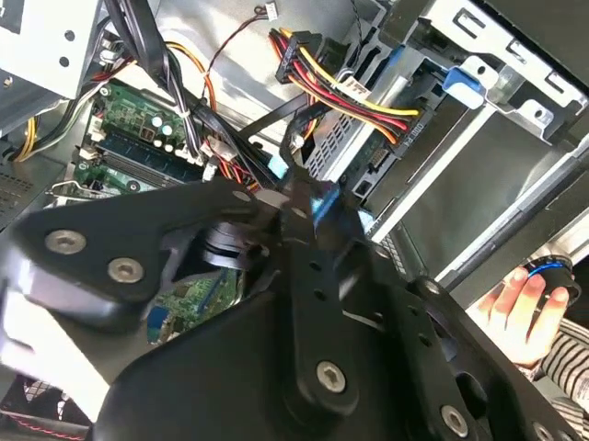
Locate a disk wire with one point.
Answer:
(320,206)

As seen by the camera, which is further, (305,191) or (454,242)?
(454,242)

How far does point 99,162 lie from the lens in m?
0.297

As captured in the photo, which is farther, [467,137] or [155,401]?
[467,137]

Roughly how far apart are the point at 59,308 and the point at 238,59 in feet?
0.866

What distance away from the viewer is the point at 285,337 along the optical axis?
0.071m

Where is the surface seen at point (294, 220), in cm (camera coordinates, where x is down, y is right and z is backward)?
(0.0, 0.0, -11.4)

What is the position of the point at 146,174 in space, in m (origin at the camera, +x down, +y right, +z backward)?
(-0.037, -0.119, -0.298)

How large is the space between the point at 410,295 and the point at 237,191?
0.191 ft

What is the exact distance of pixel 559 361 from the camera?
2.218 ft

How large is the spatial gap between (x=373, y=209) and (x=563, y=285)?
0.323 metres

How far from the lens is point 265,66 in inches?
11.42

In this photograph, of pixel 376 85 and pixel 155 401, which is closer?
pixel 155 401

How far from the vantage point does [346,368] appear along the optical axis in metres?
0.066

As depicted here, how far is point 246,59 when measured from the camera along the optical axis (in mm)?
286

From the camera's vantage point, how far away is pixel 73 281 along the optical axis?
6.1 cm

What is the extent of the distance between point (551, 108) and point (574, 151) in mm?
22

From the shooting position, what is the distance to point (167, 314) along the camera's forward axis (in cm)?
42.2
